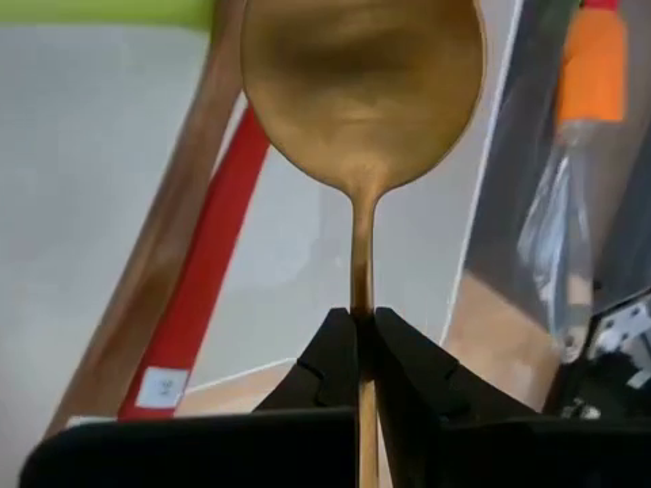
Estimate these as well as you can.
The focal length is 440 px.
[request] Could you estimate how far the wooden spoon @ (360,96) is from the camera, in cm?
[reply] about 8.9 cm
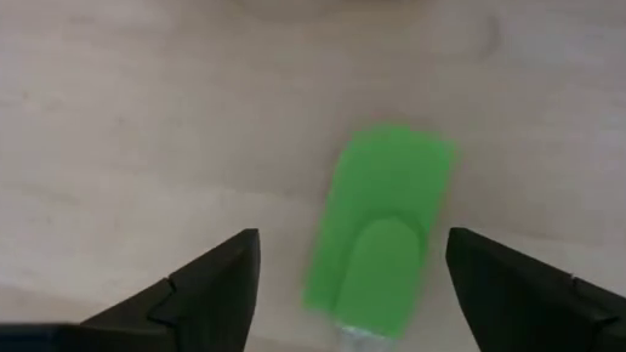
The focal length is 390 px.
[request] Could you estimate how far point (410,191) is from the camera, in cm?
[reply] about 11.8 cm
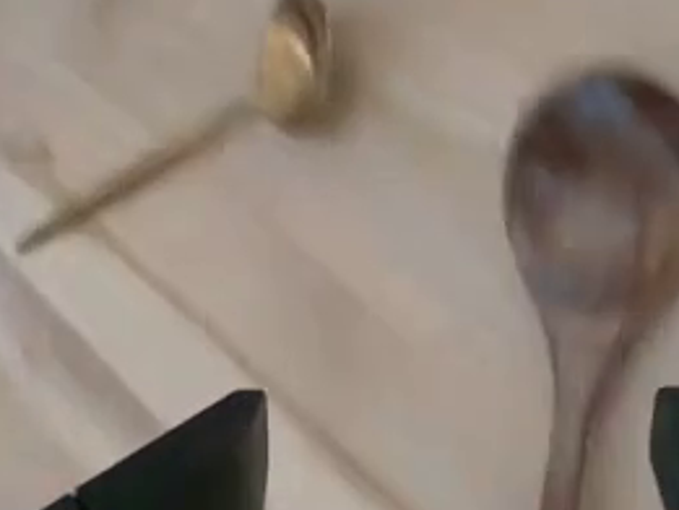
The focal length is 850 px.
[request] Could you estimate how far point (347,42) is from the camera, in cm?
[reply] about 30.5 cm
